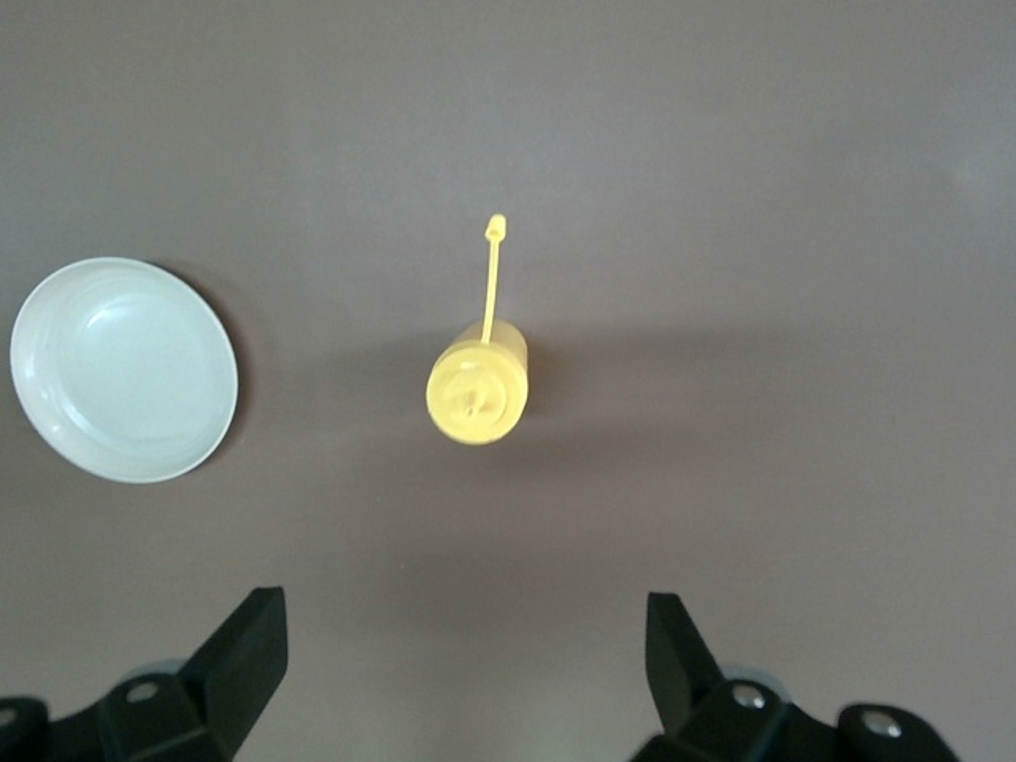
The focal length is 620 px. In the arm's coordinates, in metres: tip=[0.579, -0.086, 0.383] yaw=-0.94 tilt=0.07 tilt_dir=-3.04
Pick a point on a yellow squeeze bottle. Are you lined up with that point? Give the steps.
Yellow squeeze bottle: pixel (478, 388)
Going straight down, the gripper lands at: (503, 417)
Error right in the image ≈ -0.014 m
Error up in the image ≈ 0.019 m
Image right, in the arm's axes = (cos(yaw), sin(yaw)) = (cos(-0.94), sin(-0.94)) = (0.590, -0.808)
Image up, in the arm's axes = (-sin(yaw), cos(yaw)) = (0.808, 0.590)
Move = error right × image right + error up × image up = -0.014 × (0.590, -0.808) + 0.019 × (0.808, 0.590) = (0.007, 0.023) m
Target = tip + move = (0.579, -0.086) + (0.007, 0.023) = (0.586, -0.063) m
Length of the move = √(0.007² + 0.023²) = 0.024 m
Lined up (within 0.02 m)? 0.024 ≥ 0.02, so no
